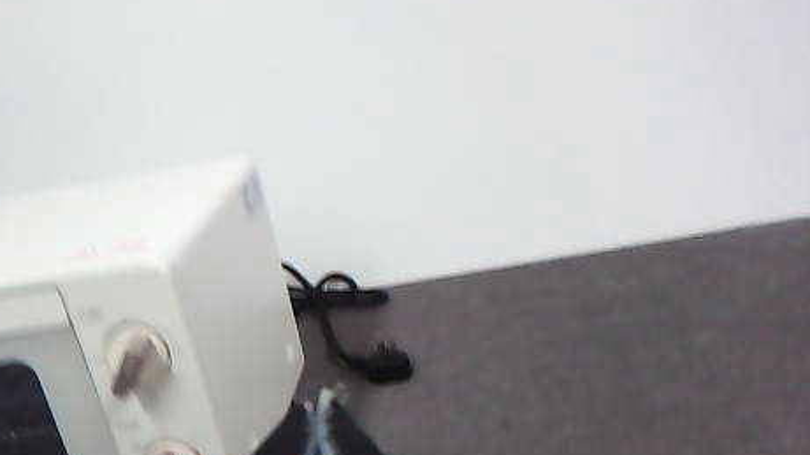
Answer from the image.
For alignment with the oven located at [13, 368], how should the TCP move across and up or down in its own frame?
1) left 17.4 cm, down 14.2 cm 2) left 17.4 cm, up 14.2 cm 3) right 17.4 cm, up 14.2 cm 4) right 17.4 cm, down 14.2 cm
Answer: 1
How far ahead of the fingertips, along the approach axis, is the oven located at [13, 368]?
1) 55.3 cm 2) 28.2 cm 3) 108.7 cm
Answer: 2
